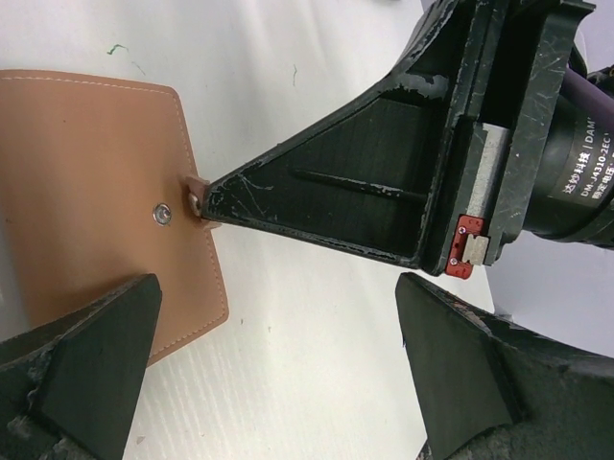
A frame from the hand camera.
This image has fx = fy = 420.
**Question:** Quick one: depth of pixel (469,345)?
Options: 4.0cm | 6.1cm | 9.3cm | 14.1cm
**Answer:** 9.3cm

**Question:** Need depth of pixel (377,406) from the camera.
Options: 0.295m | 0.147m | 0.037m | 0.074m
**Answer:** 0.295m

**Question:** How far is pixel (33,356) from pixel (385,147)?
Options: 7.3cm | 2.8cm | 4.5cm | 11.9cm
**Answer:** 11.9cm

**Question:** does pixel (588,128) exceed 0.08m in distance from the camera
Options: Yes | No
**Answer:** Yes

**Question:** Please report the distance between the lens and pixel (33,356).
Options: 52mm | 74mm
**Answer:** 74mm

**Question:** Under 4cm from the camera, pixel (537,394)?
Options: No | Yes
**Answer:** No

